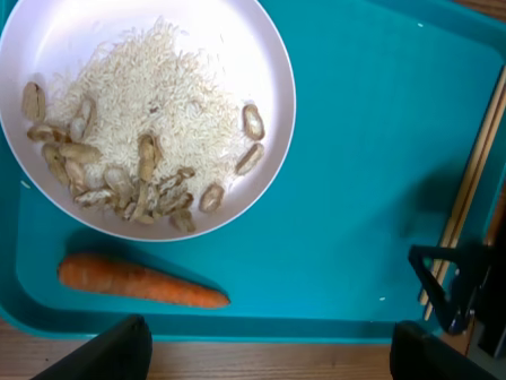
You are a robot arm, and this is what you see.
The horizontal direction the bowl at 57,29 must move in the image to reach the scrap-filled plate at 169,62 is right.
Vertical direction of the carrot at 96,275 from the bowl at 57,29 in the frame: down
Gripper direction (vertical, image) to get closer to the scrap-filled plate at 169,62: up.
